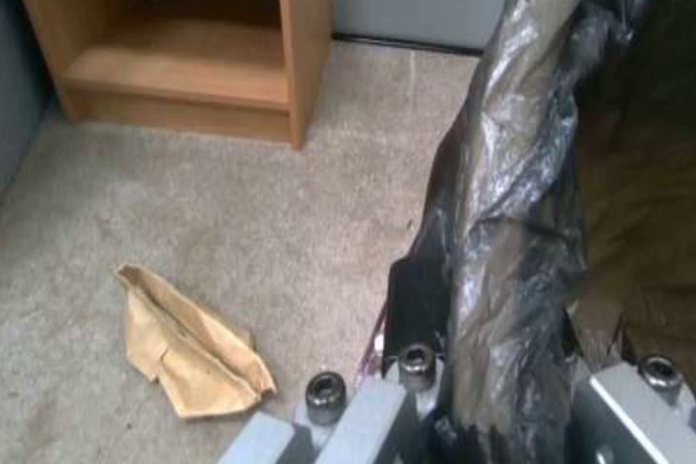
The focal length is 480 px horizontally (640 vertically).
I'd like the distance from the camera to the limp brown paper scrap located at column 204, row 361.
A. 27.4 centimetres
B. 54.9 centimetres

B

